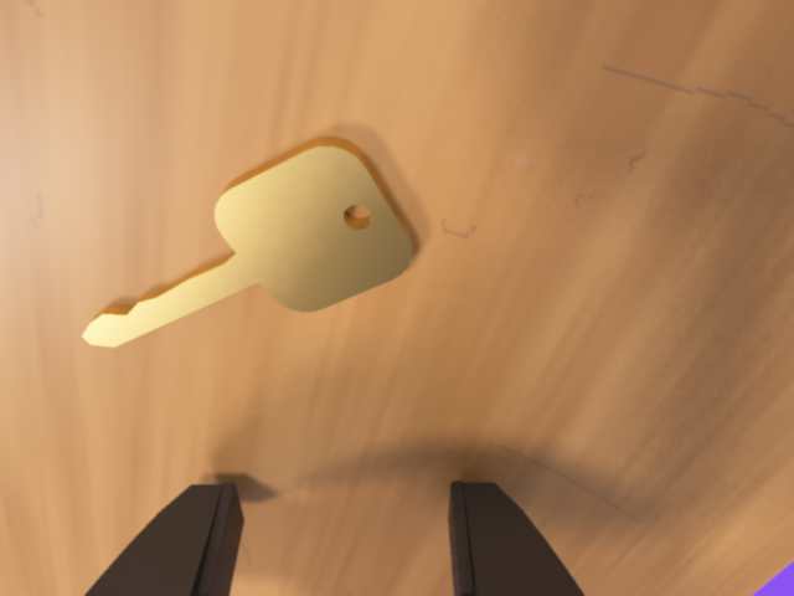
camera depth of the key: 9.2 centimetres
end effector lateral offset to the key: 0.5 centimetres left
